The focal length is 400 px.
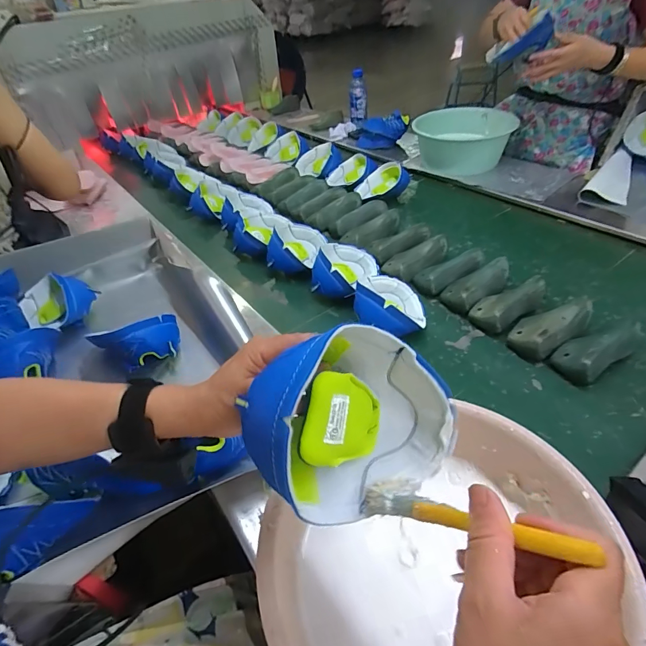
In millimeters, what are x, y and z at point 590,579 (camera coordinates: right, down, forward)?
(123, 118, 187)

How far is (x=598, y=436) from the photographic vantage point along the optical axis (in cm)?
58.6

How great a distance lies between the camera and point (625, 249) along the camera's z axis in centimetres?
94.6

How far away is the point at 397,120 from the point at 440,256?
0.805 meters

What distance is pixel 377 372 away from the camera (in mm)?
320

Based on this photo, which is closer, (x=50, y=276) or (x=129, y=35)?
(x=50, y=276)

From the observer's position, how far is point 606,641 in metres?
0.172

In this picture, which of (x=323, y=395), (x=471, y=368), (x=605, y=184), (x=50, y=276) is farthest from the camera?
(x=605, y=184)

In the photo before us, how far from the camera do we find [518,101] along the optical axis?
1.303 meters

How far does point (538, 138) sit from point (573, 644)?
143.5cm

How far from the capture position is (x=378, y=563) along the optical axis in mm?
413

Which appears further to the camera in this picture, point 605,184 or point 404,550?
point 605,184

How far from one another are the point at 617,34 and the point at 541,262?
0.704m

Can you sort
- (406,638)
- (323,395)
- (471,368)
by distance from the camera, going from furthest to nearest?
1. (471,368)
2. (406,638)
3. (323,395)

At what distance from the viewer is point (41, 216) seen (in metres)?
1.073

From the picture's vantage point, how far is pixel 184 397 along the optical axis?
1.048 ft

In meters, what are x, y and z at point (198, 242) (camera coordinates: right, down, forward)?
(-0.363, -0.234, 1.151)

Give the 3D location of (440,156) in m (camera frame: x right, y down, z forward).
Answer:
(0.388, -0.548, 1.313)

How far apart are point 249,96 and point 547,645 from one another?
98.69 inches

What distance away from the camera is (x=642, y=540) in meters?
0.396

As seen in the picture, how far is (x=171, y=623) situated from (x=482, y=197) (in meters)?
1.223

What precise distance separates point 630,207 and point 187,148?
1586 millimetres

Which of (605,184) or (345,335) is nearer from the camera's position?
(345,335)
